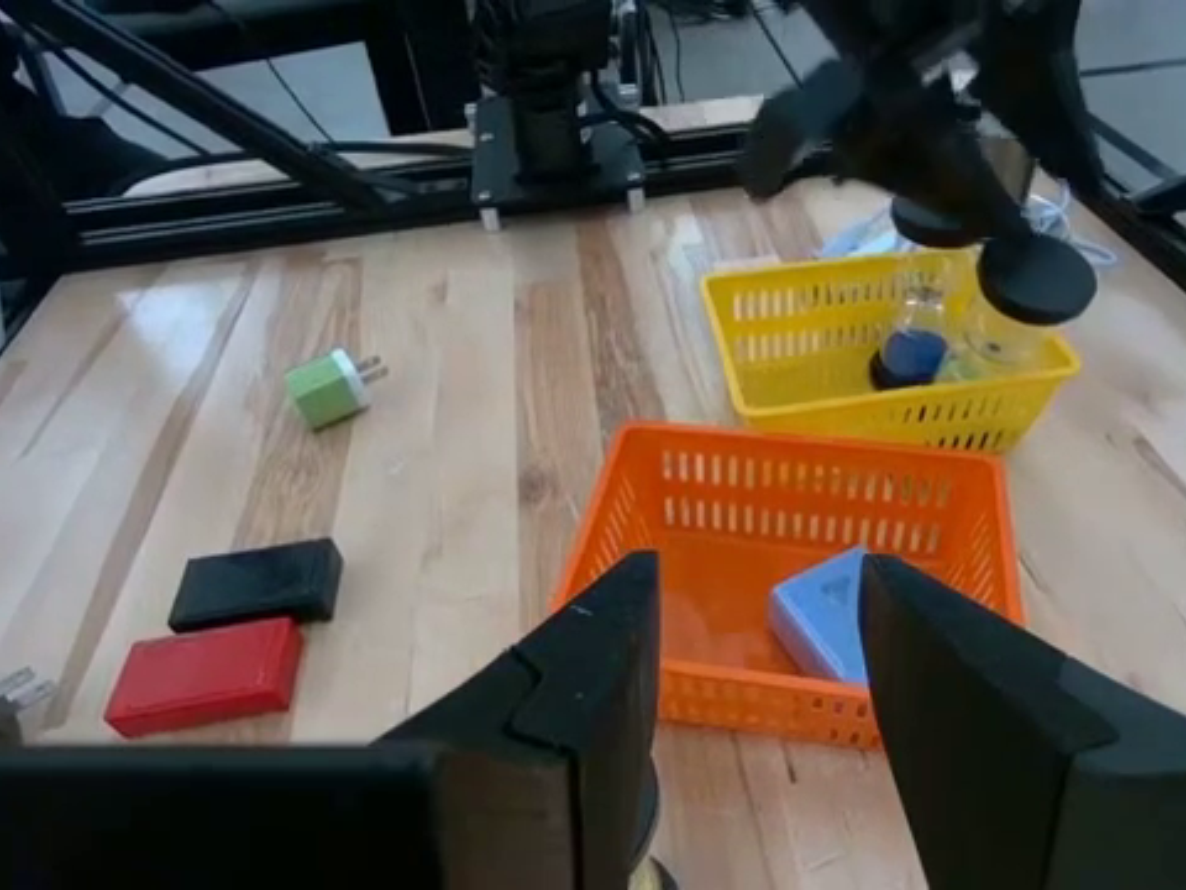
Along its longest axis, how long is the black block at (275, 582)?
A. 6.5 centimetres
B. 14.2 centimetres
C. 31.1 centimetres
A
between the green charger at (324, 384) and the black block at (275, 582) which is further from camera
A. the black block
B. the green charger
B
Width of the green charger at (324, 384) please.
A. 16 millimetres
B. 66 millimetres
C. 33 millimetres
C
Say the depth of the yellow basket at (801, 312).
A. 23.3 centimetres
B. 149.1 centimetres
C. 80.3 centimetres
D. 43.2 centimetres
D
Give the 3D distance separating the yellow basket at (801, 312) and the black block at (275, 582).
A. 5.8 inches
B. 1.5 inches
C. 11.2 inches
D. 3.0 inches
C
